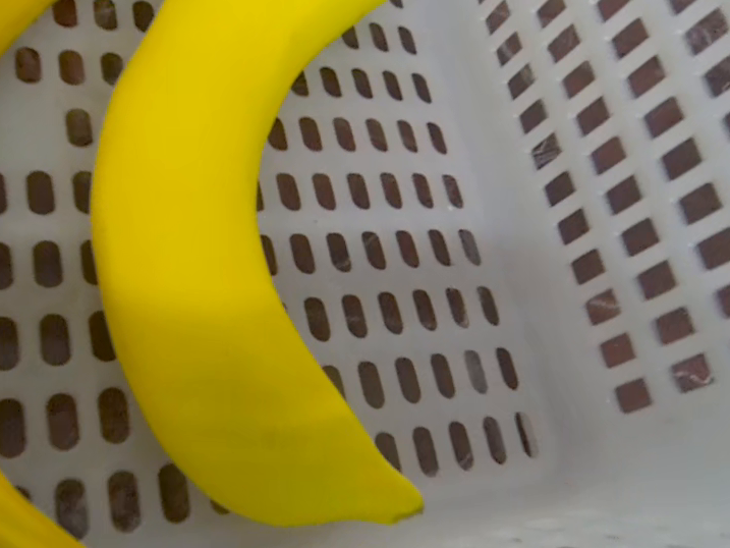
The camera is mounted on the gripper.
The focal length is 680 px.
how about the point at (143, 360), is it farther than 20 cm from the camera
Nope.
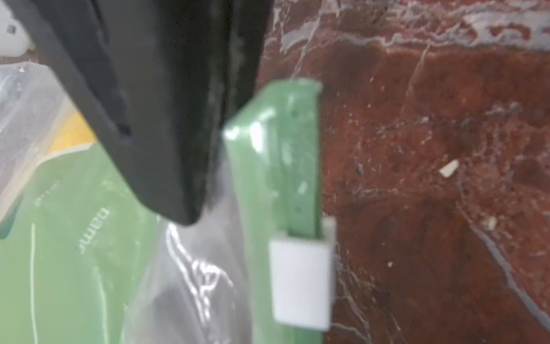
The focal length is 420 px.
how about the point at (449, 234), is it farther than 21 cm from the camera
Nope.
